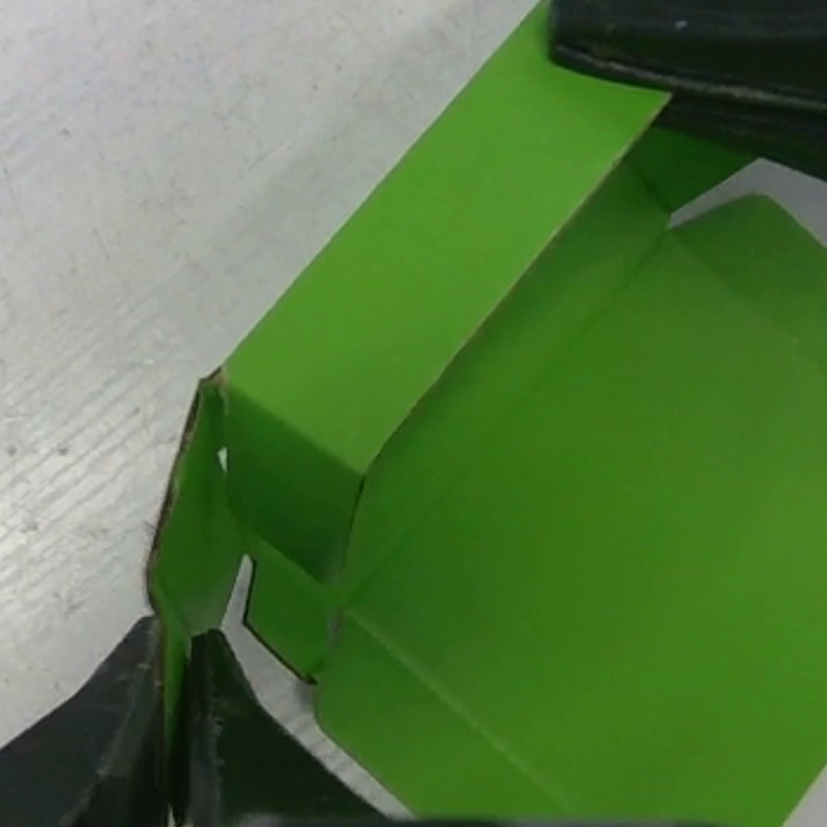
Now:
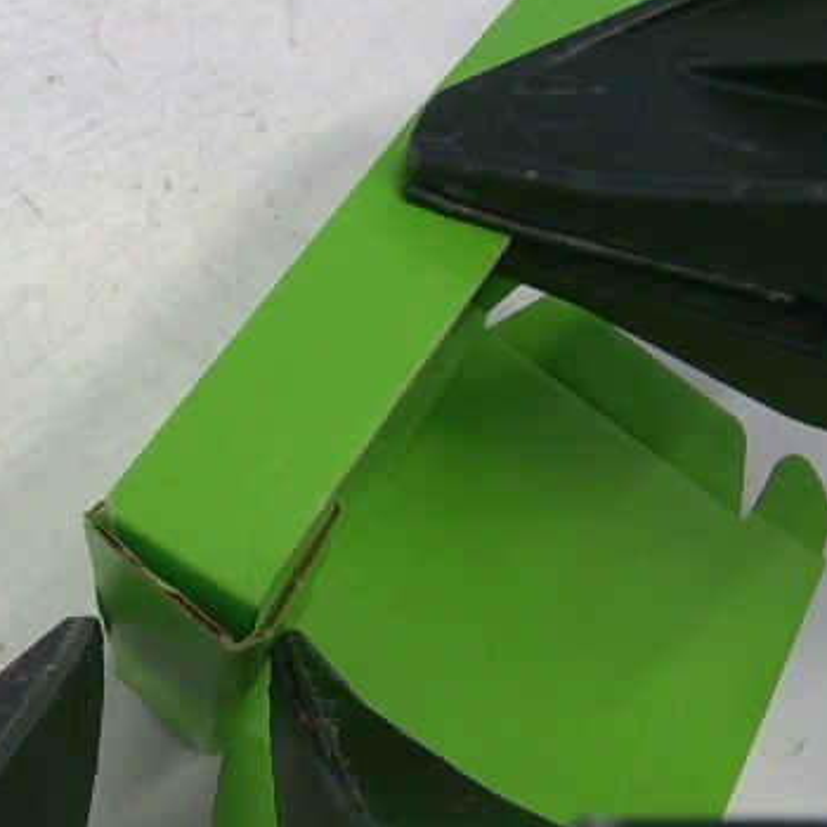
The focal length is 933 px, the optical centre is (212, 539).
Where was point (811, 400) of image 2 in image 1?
out of view
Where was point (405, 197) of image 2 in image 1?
moved
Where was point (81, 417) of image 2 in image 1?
[299, 217]
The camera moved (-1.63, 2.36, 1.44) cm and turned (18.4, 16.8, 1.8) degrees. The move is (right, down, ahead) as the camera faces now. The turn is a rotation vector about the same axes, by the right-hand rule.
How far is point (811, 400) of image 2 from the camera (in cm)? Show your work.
In image 1: out of view, so can't triangulate
Depth by eye ~ 13.7 cm
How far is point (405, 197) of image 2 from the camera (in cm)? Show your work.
In image 1: it moved, so can't triangulate
Depth by eye ~ 13.1 cm
